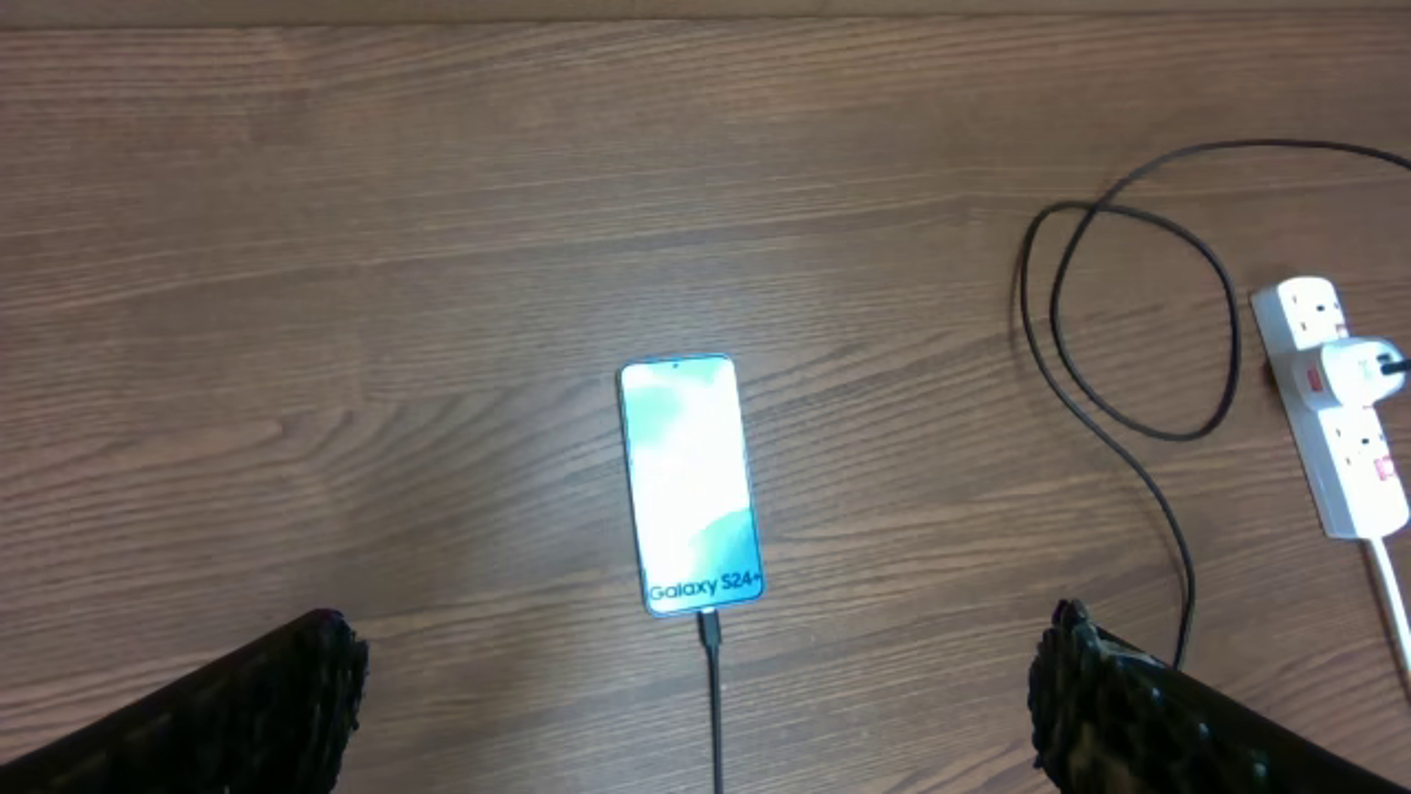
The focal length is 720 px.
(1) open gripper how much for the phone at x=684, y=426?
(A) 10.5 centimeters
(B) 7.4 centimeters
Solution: B
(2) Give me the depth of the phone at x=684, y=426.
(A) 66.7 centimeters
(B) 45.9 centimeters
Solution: B
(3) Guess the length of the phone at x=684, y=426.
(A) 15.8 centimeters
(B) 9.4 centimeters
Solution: A
